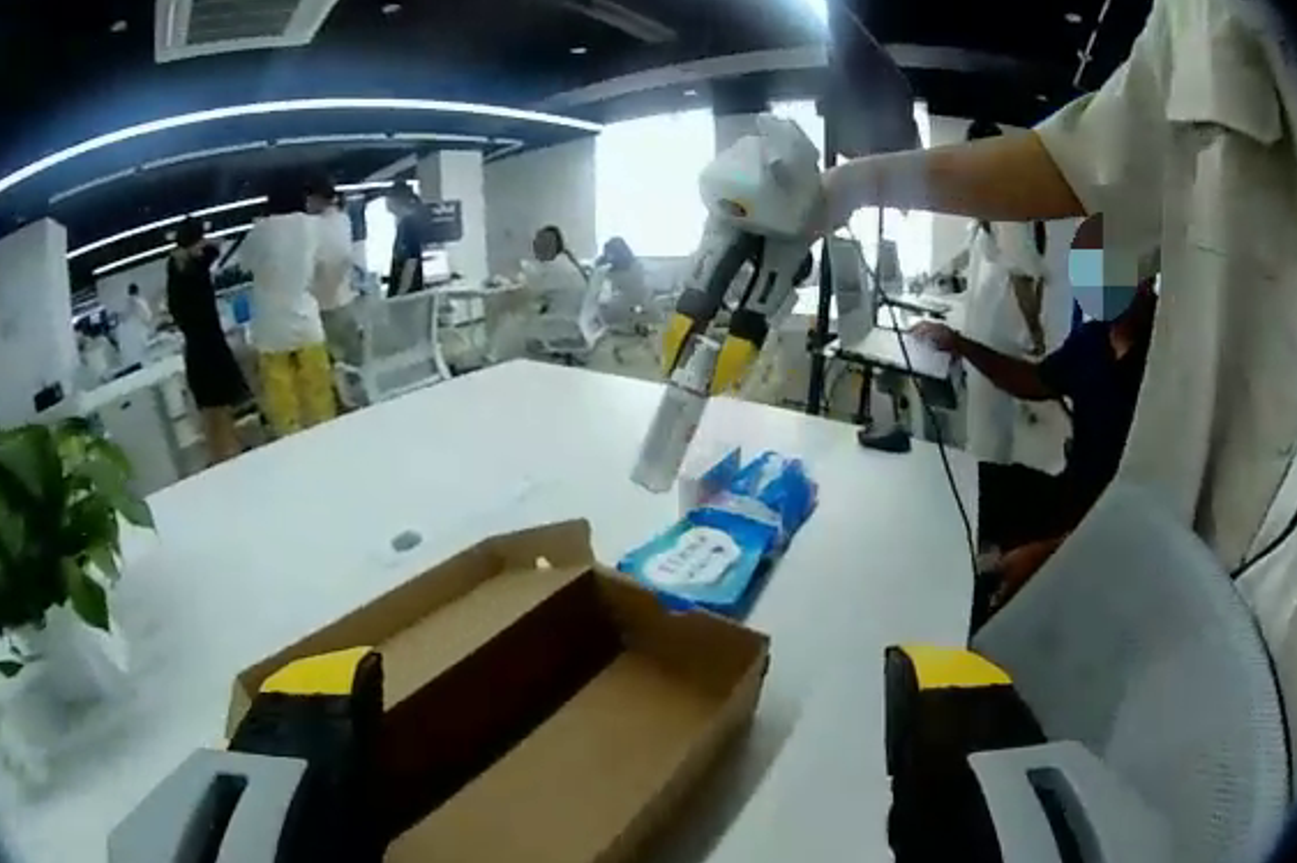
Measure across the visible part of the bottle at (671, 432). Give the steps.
Actual size ~ 12.2 cm
Opposite edges: (647, 488), (711, 340)
Apparent size = sqrt((711 - 647)**2 + (488 - 340)**2) = 161 px
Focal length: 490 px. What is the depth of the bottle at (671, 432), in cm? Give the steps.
Depth = focal length * actual size / apparent size = 490 * 12.2 / 161 = 37.1 cm
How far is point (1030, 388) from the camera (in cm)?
99.5
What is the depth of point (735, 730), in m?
0.291
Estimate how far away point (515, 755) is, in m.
0.294
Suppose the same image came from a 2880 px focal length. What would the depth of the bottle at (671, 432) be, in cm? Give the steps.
Depth = focal length * actual size / apparent size = 2880 * 12.2 / 161 = 218.2 cm
